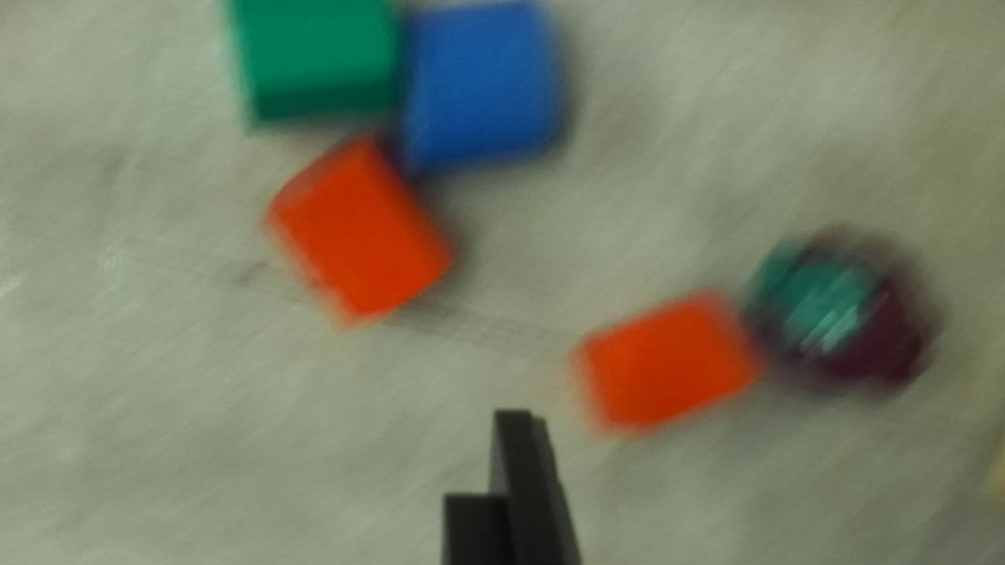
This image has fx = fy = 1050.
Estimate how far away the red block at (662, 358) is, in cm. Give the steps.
Physical size ≈ 3.2 cm
Endpoints: (644, 314), (685, 414)
Size in pixels = sqrt((685 - 644)^2 + (414 - 314)^2) = 108 px
Distance from the camera = focal length * physical size / size in pixels = 1050 * 3.2 / 108 = 31.1 cm
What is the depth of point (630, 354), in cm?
31.0
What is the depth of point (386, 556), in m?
0.35
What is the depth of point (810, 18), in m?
0.32
